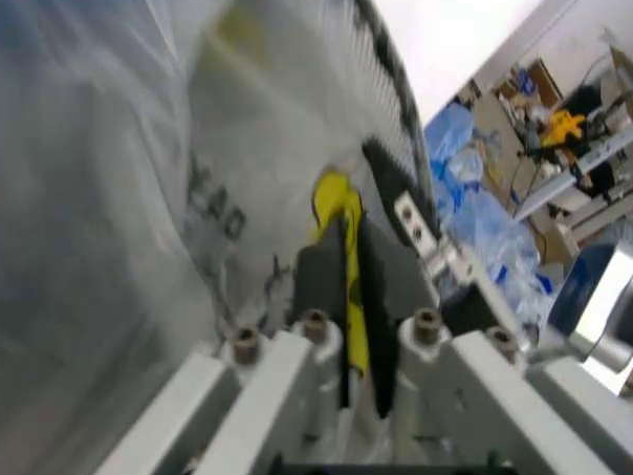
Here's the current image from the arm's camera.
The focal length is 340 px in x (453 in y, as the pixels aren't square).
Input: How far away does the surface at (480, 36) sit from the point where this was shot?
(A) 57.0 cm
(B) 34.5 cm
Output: A
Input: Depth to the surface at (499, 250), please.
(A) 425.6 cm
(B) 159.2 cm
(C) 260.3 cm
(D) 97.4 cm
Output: D
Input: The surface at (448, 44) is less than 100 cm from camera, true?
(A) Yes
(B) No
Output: A
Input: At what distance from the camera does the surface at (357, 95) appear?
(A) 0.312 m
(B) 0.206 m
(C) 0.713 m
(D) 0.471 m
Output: B
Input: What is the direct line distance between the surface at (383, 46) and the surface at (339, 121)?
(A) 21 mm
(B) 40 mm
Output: B
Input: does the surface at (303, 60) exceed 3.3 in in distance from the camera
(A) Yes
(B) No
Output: A
